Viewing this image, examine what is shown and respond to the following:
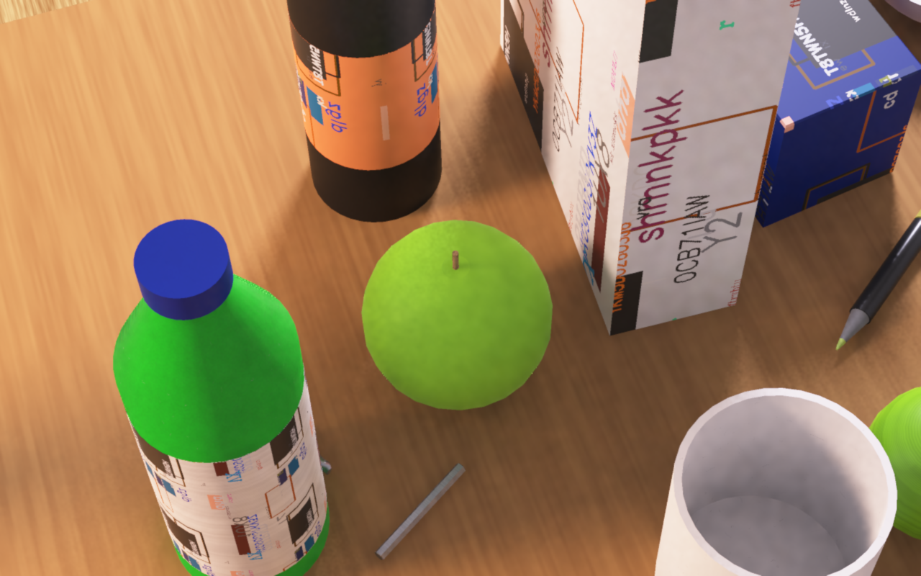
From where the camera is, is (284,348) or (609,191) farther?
(609,191)

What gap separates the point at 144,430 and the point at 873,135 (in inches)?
13.93

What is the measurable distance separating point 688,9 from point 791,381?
21.7 cm

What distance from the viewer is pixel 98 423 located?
2.500ft

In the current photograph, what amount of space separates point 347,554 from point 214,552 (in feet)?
0.213

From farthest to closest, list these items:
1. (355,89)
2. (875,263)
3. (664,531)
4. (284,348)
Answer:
1. (875,263)
2. (355,89)
3. (664,531)
4. (284,348)

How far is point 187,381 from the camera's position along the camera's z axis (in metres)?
0.592

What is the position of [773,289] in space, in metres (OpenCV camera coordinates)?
(0.137, 0.001, 0.792)

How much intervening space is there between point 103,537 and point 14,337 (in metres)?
0.107

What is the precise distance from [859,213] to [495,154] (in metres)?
0.167

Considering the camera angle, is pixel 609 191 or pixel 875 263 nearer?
pixel 609 191

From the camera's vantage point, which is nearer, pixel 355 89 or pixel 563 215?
pixel 355 89

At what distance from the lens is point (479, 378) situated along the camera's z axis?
28.20 inches

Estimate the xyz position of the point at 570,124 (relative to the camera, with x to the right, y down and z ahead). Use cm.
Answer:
(4.6, -6.8, 75.8)

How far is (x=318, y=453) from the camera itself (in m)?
0.689

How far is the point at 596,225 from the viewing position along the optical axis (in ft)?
2.471

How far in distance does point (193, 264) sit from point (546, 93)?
0.264 meters

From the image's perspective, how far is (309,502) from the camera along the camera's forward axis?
687mm

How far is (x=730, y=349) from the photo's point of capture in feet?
2.547

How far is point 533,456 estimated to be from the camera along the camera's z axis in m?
0.750

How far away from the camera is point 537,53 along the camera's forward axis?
0.788 meters

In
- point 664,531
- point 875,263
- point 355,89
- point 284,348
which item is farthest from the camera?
point 875,263

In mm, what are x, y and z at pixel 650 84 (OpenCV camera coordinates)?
(67, -72, 637)
